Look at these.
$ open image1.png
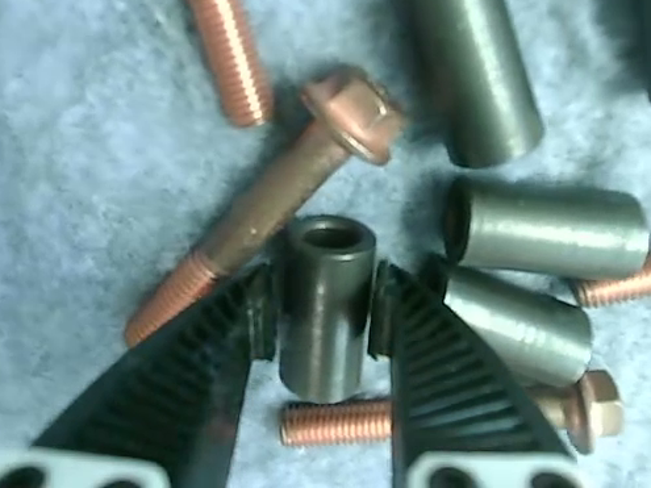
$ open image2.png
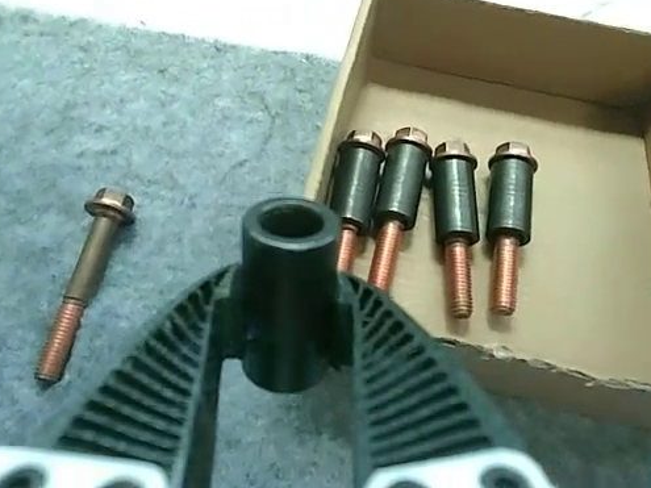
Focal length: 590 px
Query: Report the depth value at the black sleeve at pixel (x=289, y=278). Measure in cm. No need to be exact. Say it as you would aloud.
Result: eleven centimetres
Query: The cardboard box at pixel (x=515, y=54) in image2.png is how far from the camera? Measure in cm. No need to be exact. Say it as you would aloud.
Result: twenty-eight centimetres
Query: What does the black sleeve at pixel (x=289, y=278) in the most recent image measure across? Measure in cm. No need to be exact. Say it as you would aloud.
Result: two centimetres
